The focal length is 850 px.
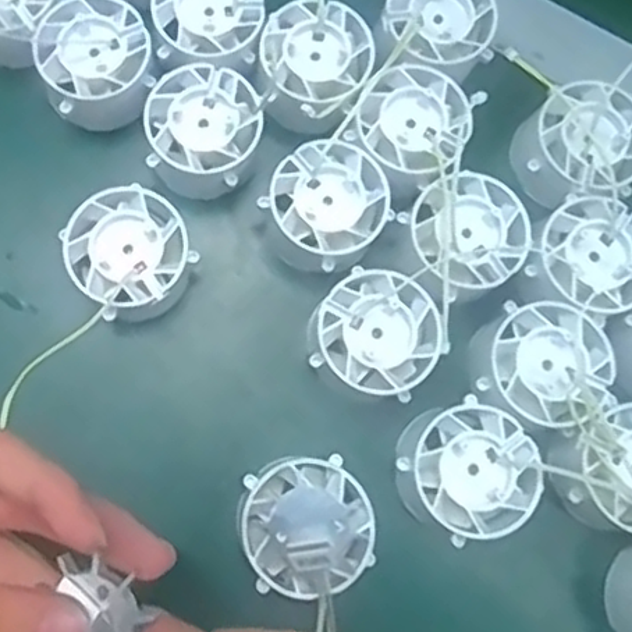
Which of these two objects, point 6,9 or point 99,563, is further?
point 6,9

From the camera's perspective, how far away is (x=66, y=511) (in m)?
0.237

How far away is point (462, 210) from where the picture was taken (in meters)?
0.362

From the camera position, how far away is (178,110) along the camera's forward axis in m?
0.350

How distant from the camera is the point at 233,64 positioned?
35.6 cm

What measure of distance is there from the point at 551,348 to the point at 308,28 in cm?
17.0

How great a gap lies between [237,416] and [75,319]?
0.080 m

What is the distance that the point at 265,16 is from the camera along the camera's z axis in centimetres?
36.1

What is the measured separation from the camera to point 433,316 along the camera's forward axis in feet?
1.148

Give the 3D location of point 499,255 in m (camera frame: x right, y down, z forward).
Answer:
(0.075, -0.026, 0.357)

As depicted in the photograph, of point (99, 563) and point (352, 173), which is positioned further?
point (352, 173)

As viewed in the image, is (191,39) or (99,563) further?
(191,39)

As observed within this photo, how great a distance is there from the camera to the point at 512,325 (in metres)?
0.358

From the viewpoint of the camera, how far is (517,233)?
0.360 m

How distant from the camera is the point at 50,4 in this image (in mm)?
347

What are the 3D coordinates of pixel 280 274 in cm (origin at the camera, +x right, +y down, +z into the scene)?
(-1.6, -1.9, 38.6)

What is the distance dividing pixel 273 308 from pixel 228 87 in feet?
0.327

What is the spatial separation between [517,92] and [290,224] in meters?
0.131

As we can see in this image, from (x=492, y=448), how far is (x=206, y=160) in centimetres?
16.2

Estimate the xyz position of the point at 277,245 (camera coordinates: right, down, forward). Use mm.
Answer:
(-18, -33, 386)

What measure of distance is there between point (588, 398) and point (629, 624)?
8.7cm
